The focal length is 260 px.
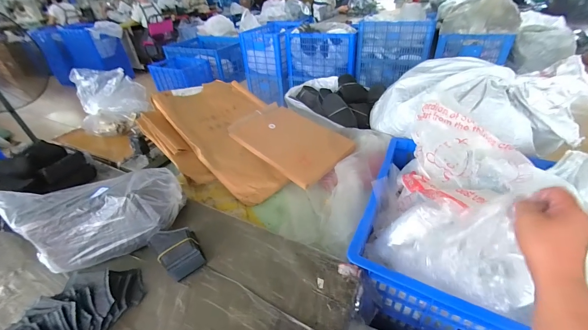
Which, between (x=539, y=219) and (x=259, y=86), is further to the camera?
(x=259, y=86)

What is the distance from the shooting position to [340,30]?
2100 mm

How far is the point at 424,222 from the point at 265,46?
7.426 feet

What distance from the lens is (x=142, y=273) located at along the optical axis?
544 mm

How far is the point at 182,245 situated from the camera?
52.9cm

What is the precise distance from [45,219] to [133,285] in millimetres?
204

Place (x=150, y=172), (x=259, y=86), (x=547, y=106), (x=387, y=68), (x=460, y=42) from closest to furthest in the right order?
1. (x=150, y=172)
2. (x=547, y=106)
3. (x=460, y=42)
4. (x=387, y=68)
5. (x=259, y=86)

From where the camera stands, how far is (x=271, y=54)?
242.0 centimetres

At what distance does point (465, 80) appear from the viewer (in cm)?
75.6

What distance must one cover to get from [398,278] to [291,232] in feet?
0.836

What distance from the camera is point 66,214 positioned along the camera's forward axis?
1.645ft

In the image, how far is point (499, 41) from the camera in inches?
67.22

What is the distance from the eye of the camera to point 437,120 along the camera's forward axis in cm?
60.2

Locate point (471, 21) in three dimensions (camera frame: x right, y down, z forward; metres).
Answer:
(1.151, -0.928, 1.709)

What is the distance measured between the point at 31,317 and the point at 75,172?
0.473 m

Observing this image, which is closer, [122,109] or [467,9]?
[122,109]

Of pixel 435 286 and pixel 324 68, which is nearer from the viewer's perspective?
pixel 435 286

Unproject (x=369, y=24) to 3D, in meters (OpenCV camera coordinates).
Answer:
(0.579, -1.076, 2.023)

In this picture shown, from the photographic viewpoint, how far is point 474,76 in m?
0.757

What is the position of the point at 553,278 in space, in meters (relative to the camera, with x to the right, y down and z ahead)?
(0.271, 0.118, 0.276)

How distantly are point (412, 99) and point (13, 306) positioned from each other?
1.040 metres

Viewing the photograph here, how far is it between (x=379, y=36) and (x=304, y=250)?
1.989 meters

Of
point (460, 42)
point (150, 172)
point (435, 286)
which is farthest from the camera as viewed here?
point (460, 42)
